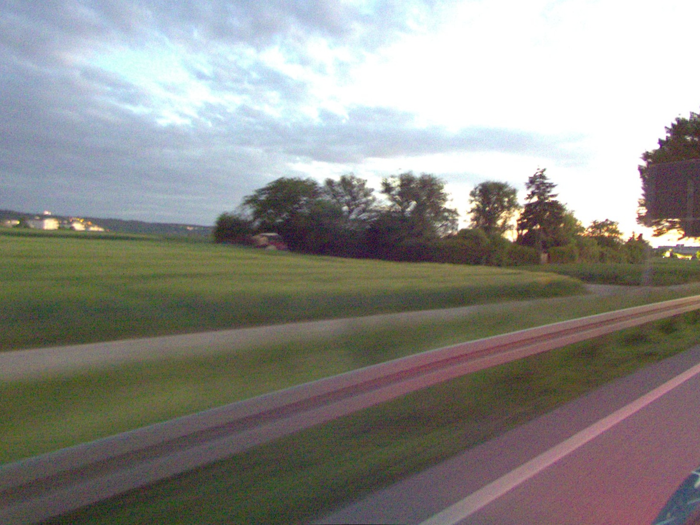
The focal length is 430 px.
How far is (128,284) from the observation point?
15.2 metres

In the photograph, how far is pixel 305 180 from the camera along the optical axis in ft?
174

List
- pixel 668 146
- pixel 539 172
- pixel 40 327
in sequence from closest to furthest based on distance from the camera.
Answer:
pixel 40 327 < pixel 668 146 < pixel 539 172

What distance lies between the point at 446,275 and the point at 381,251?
25941mm

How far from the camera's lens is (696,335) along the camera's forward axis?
8.26 meters

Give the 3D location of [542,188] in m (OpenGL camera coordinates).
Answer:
(31.94, 11.82, -71.27)

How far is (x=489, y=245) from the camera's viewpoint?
56.1 metres

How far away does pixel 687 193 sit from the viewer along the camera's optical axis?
609 inches

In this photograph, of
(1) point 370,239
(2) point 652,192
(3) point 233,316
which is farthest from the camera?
(1) point 370,239

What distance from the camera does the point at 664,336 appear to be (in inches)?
308

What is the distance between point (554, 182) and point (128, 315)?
73402mm

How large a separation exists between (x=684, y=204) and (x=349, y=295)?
41.3ft

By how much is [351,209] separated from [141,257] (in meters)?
34.0

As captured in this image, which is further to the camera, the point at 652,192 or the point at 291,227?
the point at 291,227

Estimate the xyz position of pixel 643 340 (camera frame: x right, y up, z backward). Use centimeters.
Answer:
(538, -137, -787)

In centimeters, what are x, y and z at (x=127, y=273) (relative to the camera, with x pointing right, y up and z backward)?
(-879, -41, -1728)

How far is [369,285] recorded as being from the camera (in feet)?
58.2

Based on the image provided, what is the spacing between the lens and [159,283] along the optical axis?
14.8 meters

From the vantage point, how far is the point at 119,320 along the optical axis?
36.1ft

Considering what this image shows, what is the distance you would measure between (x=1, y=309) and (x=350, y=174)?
4771cm

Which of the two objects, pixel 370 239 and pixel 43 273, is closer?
pixel 43 273

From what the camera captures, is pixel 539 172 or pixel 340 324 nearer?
pixel 340 324

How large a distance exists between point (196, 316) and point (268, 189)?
4681 cm
